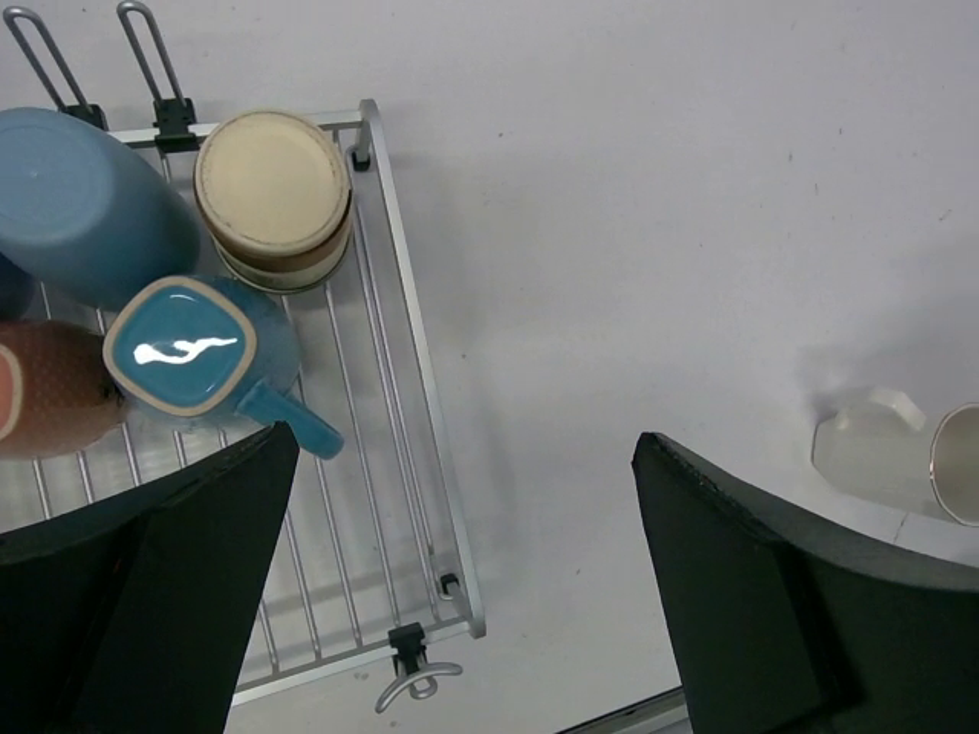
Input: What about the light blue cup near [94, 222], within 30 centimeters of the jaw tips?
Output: Yes.
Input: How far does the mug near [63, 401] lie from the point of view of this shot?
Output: Somewhere near 24.9 centimeters.
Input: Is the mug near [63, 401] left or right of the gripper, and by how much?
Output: About 17.3 centimeters to the left.
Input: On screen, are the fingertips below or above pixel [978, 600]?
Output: The fingertips appear above pixel [978, 600] in the picture.
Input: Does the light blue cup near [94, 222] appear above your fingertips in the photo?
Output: Yes.
